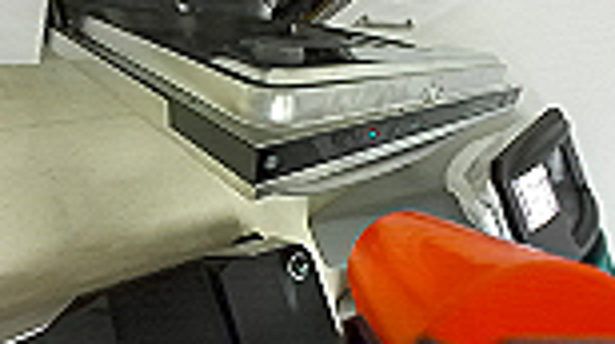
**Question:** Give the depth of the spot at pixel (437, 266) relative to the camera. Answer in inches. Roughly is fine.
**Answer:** Around 5 inches.

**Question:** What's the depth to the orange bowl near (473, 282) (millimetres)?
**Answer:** It's 114 millimetres away.

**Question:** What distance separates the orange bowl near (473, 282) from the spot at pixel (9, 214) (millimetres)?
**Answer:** Best guess: 915 millimetres.

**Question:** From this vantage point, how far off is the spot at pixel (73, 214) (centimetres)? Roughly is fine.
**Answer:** Depth: 81 centimetres.

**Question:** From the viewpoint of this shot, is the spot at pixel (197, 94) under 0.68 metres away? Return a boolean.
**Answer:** true

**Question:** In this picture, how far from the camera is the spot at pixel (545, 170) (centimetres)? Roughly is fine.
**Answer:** About 73 centimetres.

